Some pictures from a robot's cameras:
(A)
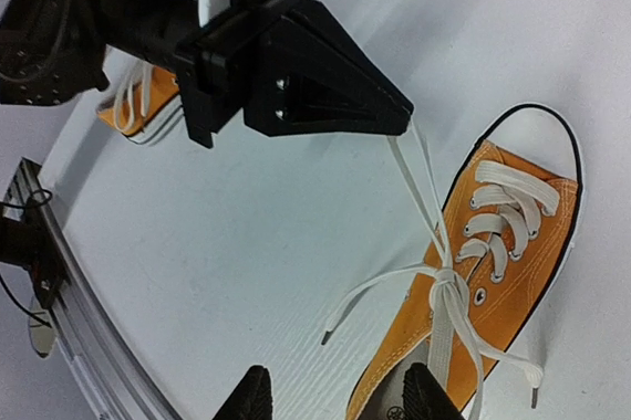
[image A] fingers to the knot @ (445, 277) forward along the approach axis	7.3cm.
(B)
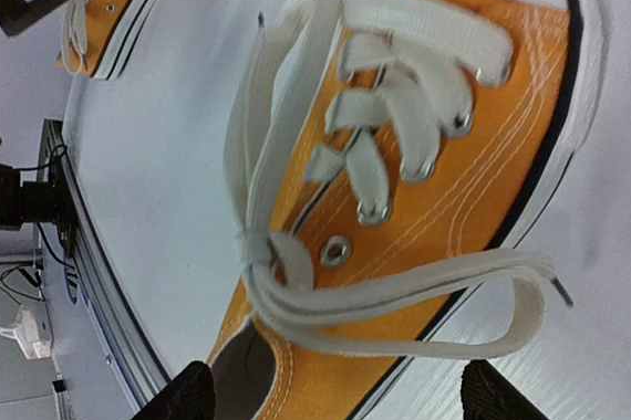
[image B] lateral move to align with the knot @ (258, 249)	Left: 2.2cm.
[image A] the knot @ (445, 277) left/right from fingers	Right: 4.8cm.
